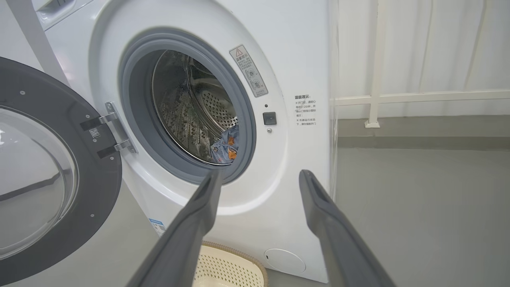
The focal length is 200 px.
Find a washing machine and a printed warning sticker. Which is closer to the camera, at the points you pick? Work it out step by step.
Washing machine: pixel (195, 98), depth ~ 72.4 cm
Printed warning sticker: pixel (240, 55), depth ~ 28.9 cm
Depths: 28.9 < 72.4
Answer: printed warning sticker
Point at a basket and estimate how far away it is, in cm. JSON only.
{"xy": [229, 268], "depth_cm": 48.8}
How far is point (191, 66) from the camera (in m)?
0.667
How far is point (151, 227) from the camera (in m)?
0.765
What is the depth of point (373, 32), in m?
0.841
